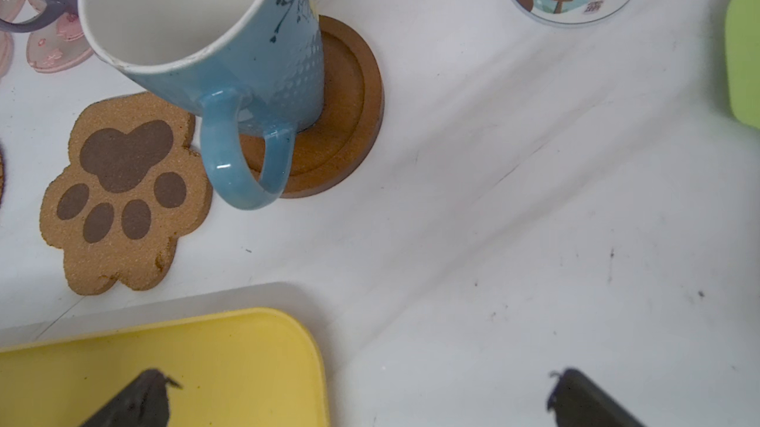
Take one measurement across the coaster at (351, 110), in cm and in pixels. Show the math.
Real size ≈ 8.9 cm
Edge pixels: (325, 190), (358, 34)
Size in pixels = sqrt((358 - 325)^2 + (190 - 34)^2) = 159 px
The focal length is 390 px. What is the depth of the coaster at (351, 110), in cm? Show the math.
Depth = focal length * real size / size in pixels = 390 * 8.9 / 159 = 21.8 cm
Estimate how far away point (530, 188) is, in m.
0.20
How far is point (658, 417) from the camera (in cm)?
16.8
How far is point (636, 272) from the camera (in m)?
0.18
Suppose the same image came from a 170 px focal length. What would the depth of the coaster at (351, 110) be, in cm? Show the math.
Depth = focal length * real size / size in pixels = 170 * 8.9 / 159 = 9.5 cm
